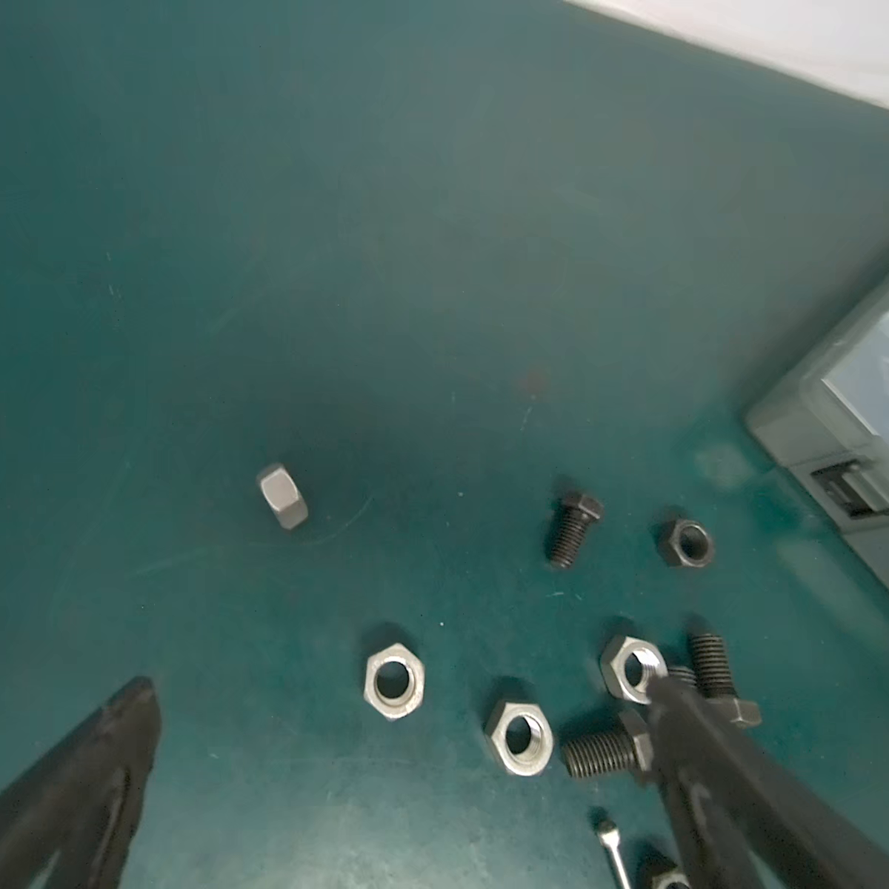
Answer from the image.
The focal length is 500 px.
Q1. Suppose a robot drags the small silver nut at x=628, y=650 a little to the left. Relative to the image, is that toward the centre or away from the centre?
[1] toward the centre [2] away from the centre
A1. [1]

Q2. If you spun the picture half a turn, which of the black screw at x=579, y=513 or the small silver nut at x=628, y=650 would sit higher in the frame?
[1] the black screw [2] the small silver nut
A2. [2]

